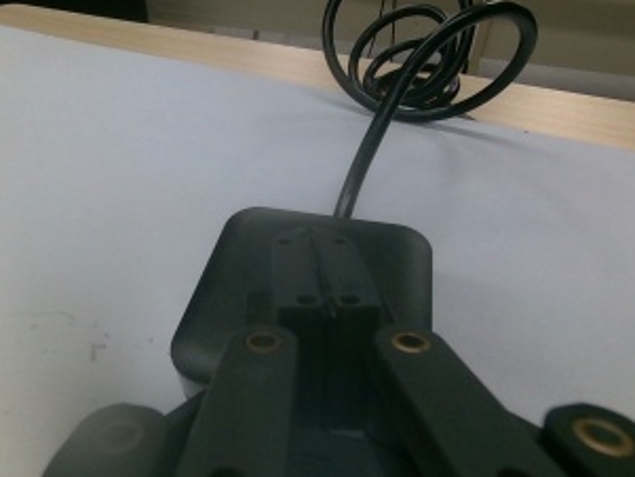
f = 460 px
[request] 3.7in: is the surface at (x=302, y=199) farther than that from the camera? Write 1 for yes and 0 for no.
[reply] 1
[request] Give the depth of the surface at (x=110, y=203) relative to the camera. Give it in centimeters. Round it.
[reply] Approximately 22cm.
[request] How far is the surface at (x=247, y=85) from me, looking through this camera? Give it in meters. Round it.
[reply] The camera is 0.31m from the surface at (x=247, y=85).
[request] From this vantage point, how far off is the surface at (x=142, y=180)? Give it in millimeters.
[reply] 238mm.
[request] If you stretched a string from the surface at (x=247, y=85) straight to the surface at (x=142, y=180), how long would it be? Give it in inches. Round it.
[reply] I get 5in.
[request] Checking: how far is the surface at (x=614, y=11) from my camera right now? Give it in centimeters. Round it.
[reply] The depth is 112cm.
